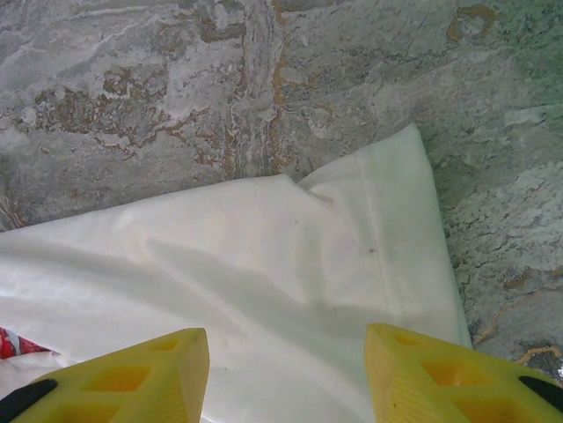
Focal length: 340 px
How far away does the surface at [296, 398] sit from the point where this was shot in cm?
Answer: 15.9 centimeters
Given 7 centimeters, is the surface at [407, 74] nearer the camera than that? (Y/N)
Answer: N
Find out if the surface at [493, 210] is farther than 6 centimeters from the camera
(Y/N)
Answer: Y
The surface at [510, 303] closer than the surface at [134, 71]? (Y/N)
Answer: Y
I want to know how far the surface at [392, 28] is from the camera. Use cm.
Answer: 12.7 centimeters
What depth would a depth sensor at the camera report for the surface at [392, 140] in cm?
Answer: 12.5 centimeters
